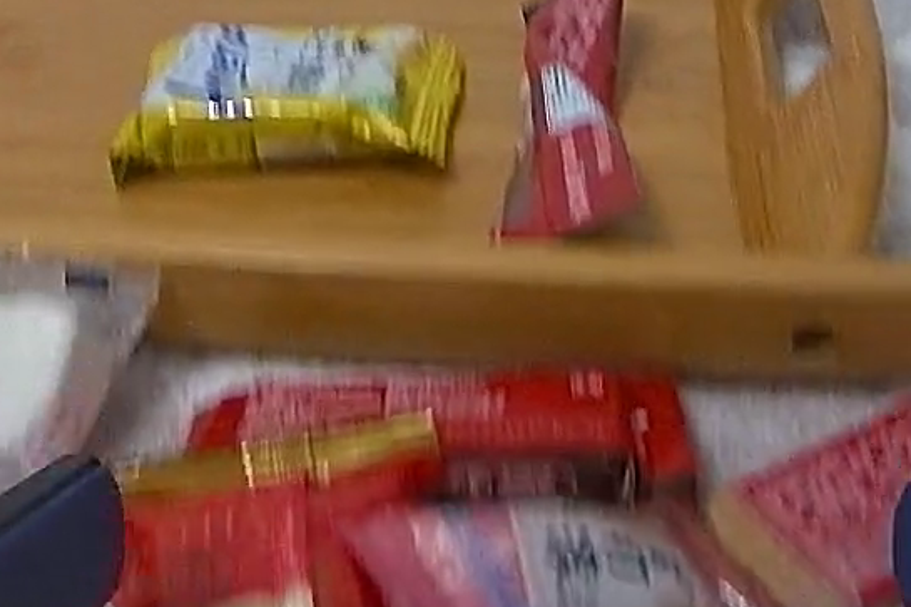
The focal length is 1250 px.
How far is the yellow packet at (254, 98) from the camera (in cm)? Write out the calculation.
Real span ≈ 8.2 cm
Edge pixels: (140, 103), (461, 90)
Span in the image = √((461 - 140)² + (103 - 90)²) = 321 px
Distance from the camera = focal length · real span / span in the image = 1250 · 8.2 / 321 = 31.9 cm
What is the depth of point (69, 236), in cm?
24.3
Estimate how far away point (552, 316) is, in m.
0.233
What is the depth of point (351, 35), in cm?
34.1
